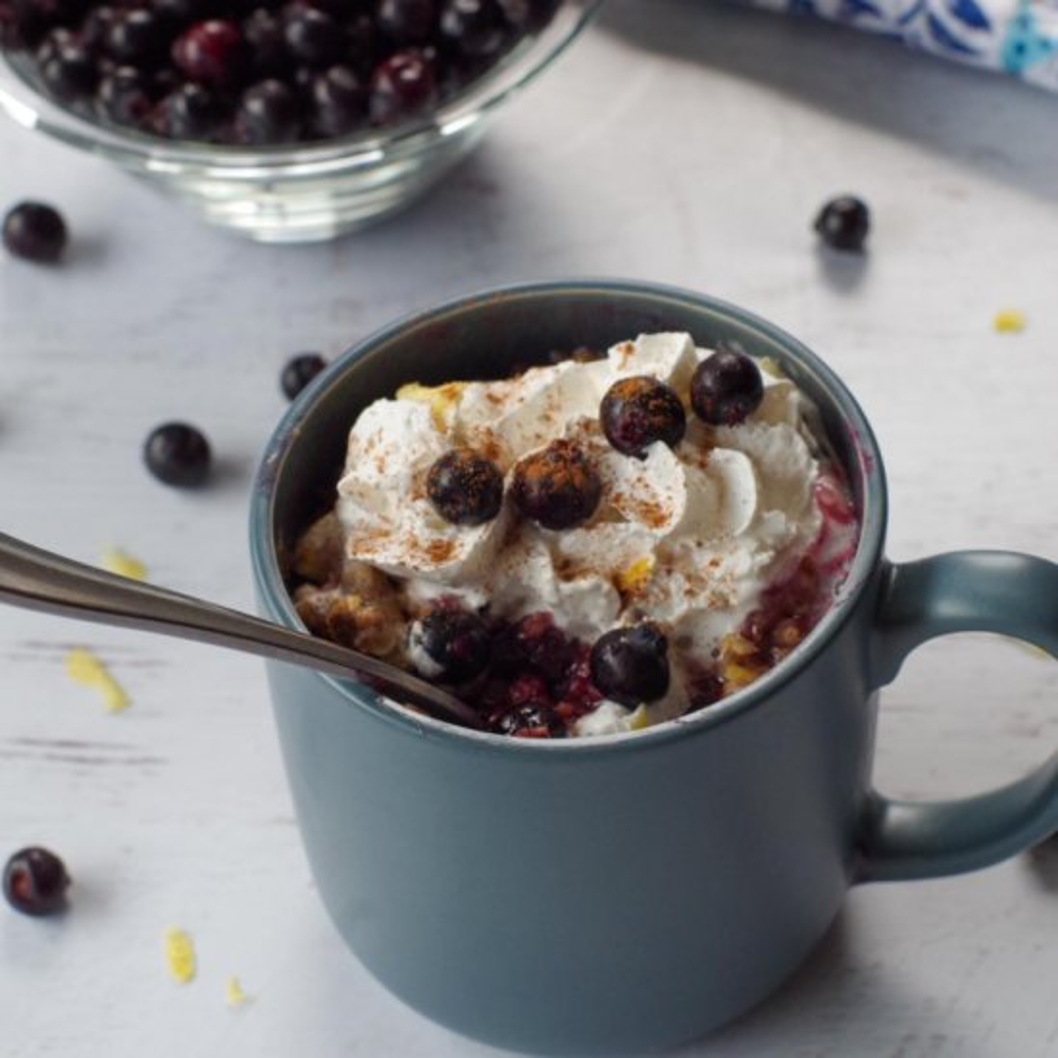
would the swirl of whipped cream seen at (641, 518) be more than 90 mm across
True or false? False.
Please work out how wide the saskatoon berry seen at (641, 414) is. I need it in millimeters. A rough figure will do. 11 mm.
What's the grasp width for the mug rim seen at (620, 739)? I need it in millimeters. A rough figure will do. 81 mm.
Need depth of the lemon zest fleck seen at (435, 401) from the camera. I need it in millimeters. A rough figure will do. 394 mm.
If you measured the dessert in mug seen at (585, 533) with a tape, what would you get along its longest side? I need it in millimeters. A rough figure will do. 74 mm.
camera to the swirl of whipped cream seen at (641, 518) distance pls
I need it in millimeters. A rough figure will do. 383 mm.
